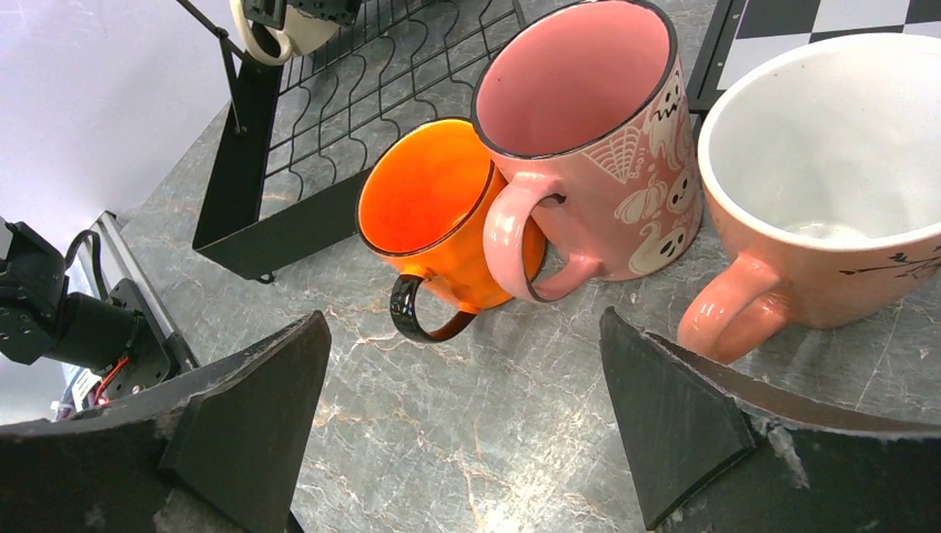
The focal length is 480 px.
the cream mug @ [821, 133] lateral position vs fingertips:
right 5.6 inches
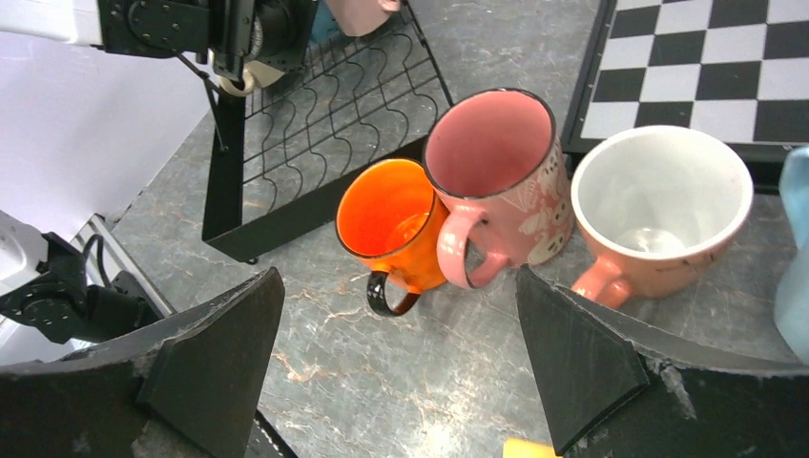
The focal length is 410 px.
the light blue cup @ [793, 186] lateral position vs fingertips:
right 8.3 inches
